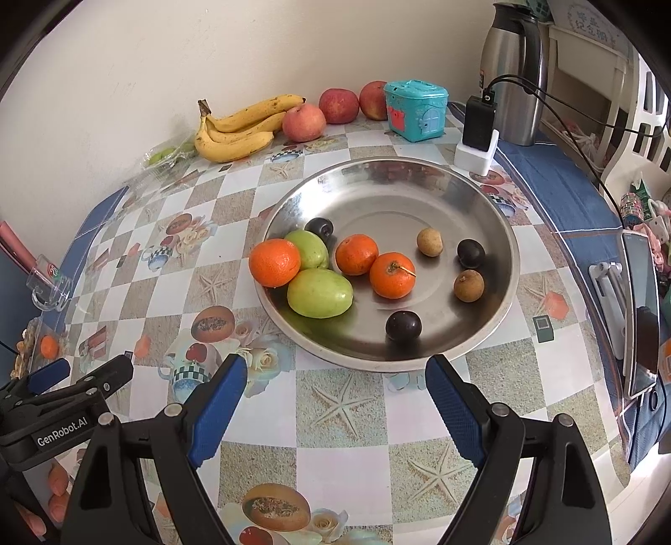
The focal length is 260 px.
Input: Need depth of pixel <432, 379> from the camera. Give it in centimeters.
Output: Looks like 10.3 centimeters.
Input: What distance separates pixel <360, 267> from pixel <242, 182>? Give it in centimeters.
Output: Somewhere around 24.9 centimeters.
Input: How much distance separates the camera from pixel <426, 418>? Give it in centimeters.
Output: Somewhere near 15.8 centimeters.
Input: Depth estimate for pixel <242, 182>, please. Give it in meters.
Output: About 0.342 meters.
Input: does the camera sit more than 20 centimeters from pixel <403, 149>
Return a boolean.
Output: true
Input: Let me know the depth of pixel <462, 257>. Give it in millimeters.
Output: It's about 206 millimeters away.
